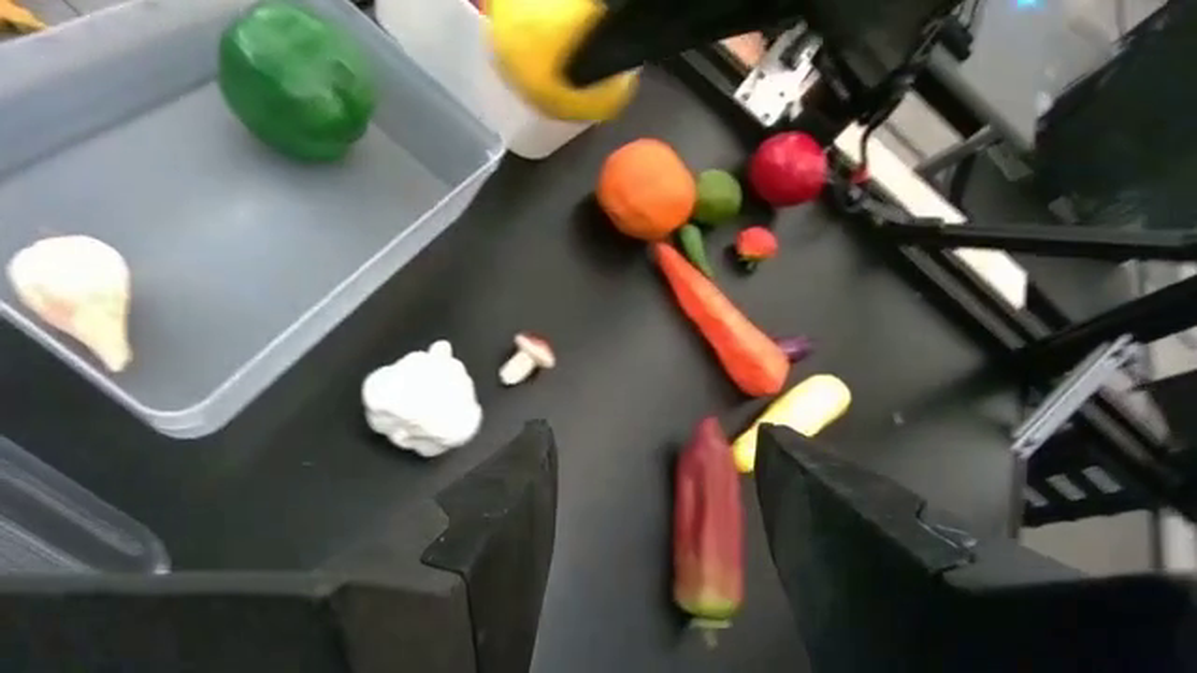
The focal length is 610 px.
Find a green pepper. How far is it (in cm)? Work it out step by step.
Location: (296, 83)
Opposite edges: (248, 128), (343, 33)
Size in the image = √((343 - 248)² + (128 - 33)²) = 134 px
Actual size ≈ 8.0 cm
Distance = focal length · actual size / size in the image = 610 · 8.0 / 134 = 36.4 cm
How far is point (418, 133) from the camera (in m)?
0.421
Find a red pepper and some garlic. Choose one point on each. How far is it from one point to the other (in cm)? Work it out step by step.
Red pepper: at (707, 511), depth ≈ 38.2 cm
Garlic: at (68, 272), depth ≈ 27.8 cm
Difference in the image plane ≈ 34.3 cm
Depth difference = 38.2 - 27.8 = 10.4 cm
Straight-line distance = √(difference in the image plane² + depth difference²) = √(34.3² + 10.4²) = 35.8 cm
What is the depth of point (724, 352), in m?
0.469
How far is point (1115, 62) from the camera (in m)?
1.404
